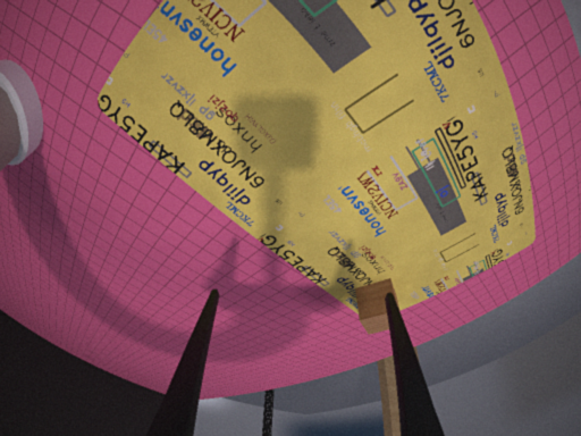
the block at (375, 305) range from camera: 24.5 cm
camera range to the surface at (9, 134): 12.4 cm
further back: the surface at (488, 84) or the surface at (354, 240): The surface at (354, 240)
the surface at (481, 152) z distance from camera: 16.4 cm
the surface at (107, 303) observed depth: 33.3 cm
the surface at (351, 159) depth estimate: 17.5 cm
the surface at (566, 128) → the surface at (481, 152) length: 9.2 cm
